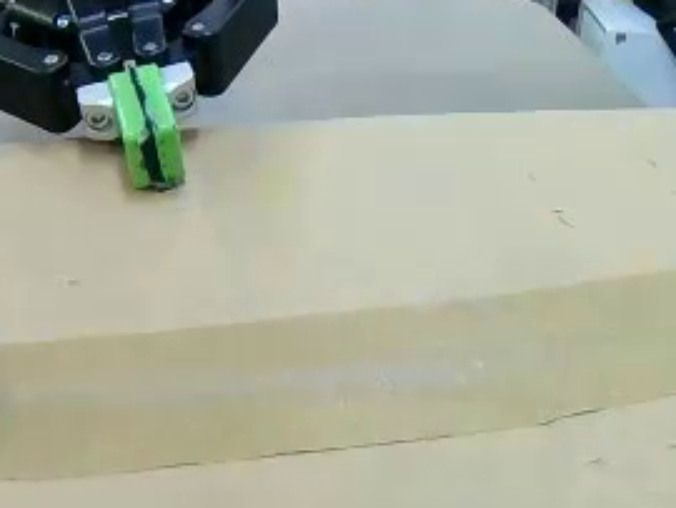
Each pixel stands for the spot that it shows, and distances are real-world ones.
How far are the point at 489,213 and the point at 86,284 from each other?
12.0cm

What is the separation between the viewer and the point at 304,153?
11.87 inches

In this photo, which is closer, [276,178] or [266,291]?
[266,291]

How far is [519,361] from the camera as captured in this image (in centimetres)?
20.3

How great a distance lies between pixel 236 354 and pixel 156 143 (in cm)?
9.6

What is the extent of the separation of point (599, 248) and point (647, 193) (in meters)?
0.043

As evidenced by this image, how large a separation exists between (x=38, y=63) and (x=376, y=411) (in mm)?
179

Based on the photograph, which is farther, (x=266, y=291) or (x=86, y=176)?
(x=86, y=176)

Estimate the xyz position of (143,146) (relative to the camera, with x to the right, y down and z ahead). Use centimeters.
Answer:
(-6.0, -3.3, 27.4)

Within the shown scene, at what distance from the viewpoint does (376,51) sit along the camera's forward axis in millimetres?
659

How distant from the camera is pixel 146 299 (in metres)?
0.222

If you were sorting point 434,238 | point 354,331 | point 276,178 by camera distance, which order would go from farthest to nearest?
point 276,178 > point 434,238 > point 354,331

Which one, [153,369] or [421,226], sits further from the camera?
[421,226]

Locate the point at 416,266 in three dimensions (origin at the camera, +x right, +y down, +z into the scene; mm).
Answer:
(21, 3, 243)

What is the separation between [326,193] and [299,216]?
0.051ft

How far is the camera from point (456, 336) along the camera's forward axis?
0.211 m

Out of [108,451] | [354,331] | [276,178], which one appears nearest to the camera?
[108,451]

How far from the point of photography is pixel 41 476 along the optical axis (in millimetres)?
176

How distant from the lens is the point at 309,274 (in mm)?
236

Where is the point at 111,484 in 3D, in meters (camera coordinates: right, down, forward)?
(-0.045, 0.045, 0.172)

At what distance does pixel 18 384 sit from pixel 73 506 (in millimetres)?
55

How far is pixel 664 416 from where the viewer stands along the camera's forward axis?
0.617ft

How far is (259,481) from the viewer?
0.175 meters
